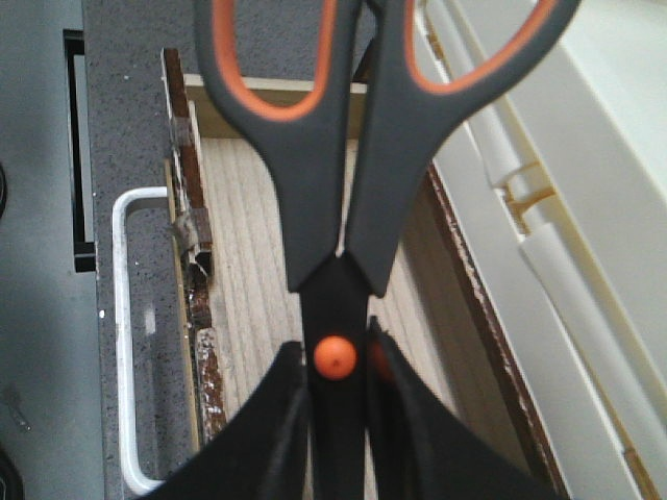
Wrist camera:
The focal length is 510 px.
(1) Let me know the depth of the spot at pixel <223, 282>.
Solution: The distance between the lens and the spot at pixel <223, 282> is 311 mm.
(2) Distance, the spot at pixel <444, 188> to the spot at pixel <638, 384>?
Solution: The estimated distance from the spot at pixel <638, 384> to the spot at pixel <444, 188> is 143 mm.
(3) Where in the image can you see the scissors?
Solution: <318, 156>
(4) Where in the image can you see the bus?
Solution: I don't see the bus anywhere in the frame.
